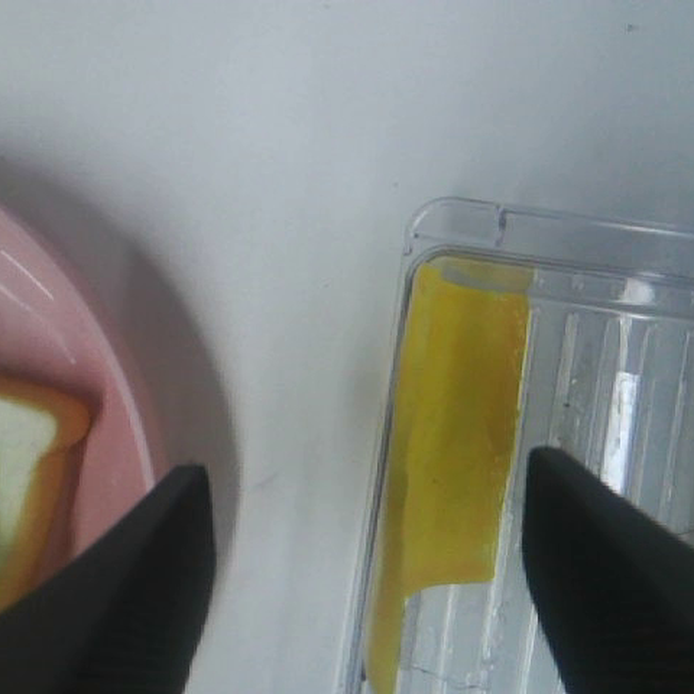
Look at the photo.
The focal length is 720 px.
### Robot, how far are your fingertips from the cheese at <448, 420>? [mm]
74 mm

